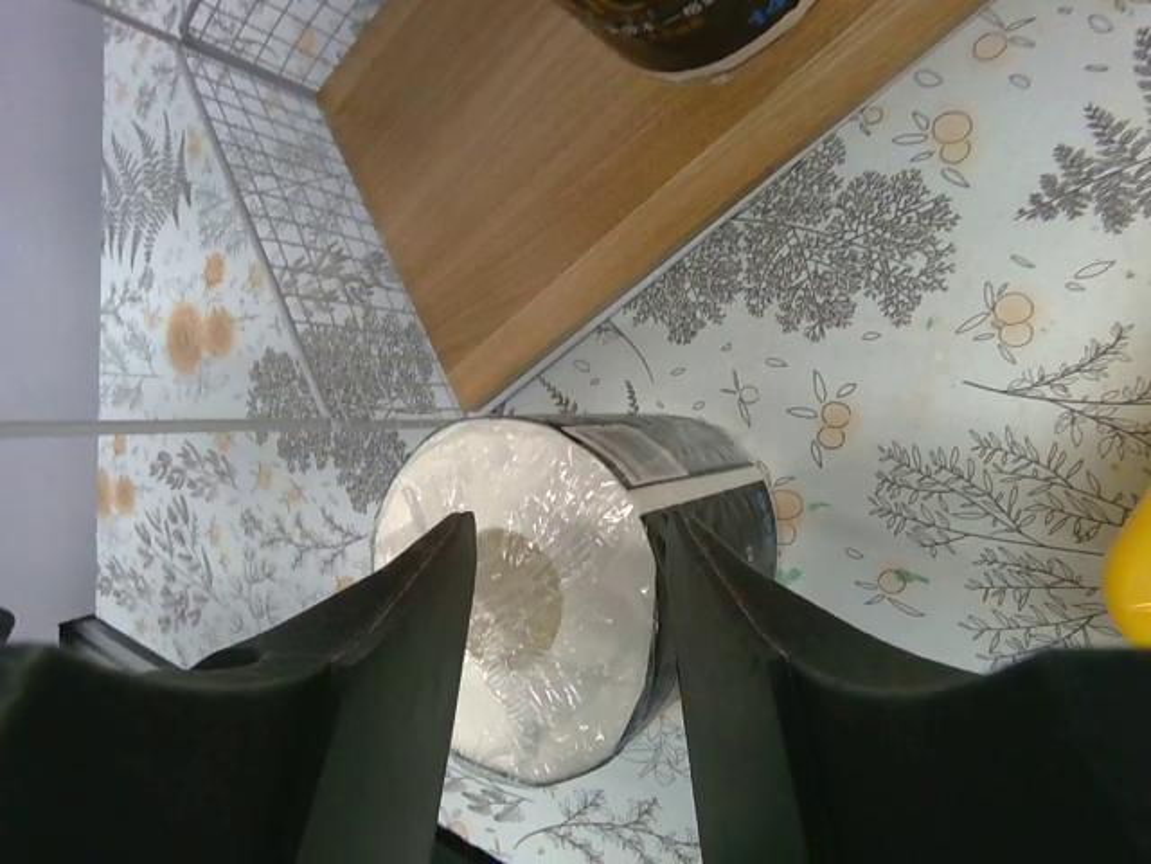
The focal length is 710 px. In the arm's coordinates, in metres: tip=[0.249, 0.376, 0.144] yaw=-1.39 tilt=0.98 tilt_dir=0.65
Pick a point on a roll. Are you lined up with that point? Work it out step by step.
Roll: pixel (569, 666)
Spot straight below the gripper: (627, 516)
Gap right in the picture ≈ -0.016 m
Gap up in the picture ≈ -0.040 m
Picture right, in the arm's axes = (cos(yaw), sin(yaw)) = (cos(-1.39), sin(-1.39)) = (0.180, -0.984)
Picture up, in the arm's axes = (-sin(yaw), cos(yaw)) = (0.984, 0.180)
Move = gap right × picture right + gap up × picture up = -0.016 × (0.180, -0.984) + (-0.040) × (0.984, 0.180) = (-0.042, 0.009) m
New position = tip + move = (0.249, 0.376) + (-0.042, 0.009) = (0.207, 0.385) m
Distance to move = √((-0.042)² + 0.009²) = 0.043 m
Lined up (within 0.02 m)? 0.043 ≥ 0.02, so no
